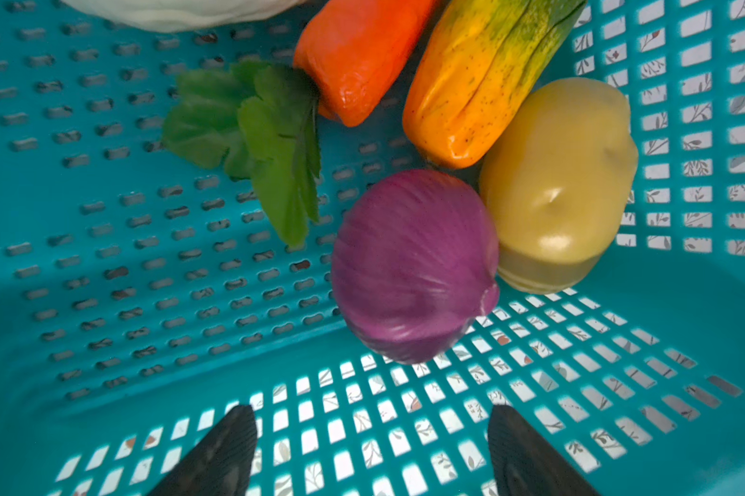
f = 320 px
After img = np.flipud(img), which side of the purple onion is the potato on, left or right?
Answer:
right
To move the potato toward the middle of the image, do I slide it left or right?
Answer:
left
